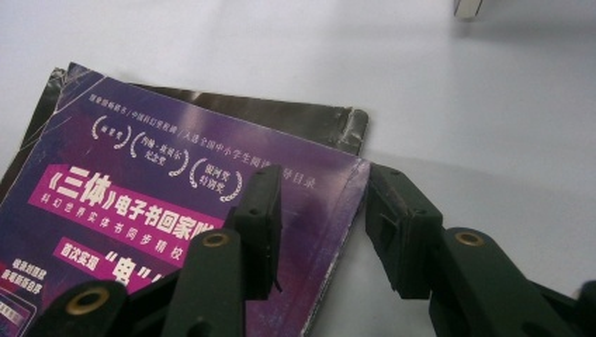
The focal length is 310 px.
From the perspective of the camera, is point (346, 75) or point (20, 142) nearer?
point (346, 75)

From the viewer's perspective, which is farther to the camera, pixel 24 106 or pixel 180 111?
pixel 24 106

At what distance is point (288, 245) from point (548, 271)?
7.9 centimetres

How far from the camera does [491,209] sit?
3.96 inches

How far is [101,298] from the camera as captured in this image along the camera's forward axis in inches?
2.12

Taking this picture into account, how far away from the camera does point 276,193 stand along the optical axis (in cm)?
8.2

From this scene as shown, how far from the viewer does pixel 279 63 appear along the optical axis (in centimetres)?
15.3

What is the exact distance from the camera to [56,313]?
0.050 m

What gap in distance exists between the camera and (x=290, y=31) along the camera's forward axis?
158 mm

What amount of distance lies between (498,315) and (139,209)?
136 millimetres

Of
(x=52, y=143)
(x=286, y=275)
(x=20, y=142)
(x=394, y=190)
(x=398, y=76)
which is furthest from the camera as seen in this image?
(x=20, y=142)

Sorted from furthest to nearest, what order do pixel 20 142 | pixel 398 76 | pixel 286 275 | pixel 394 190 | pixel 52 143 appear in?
1. pixel 20 142
2. pixel 52 143
3. pixel 398 76
4. pixel 286 275
5. pixel 394 190

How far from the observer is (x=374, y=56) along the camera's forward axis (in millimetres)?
136

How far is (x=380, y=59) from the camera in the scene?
0.439 feet

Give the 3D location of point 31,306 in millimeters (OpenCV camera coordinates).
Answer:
(-125, 65, 143)

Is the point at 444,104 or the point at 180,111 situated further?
the point at 180,111

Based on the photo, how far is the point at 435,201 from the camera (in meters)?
0.107

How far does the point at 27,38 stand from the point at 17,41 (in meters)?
0.013

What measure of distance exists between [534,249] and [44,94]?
0.269 metres

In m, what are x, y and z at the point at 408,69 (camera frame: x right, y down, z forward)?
(0.046, -0.042, 0.128)

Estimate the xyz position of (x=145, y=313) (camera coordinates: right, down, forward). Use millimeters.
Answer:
(-30, 29, 60)

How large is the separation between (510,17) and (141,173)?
0.171 metres

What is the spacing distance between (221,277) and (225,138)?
0.279 ft
